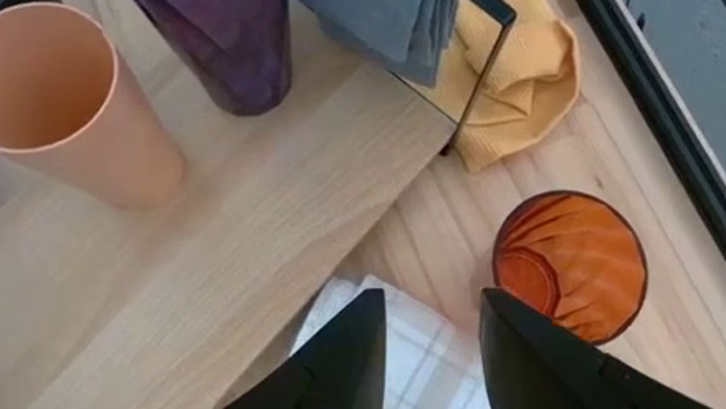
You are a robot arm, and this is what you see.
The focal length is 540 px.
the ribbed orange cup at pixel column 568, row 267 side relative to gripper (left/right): right
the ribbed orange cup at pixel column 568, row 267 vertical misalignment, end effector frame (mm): 116 down
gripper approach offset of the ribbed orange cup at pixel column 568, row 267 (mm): 257
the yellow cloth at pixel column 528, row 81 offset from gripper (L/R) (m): 0.101 right
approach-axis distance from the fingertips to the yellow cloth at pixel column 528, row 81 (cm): 35.1
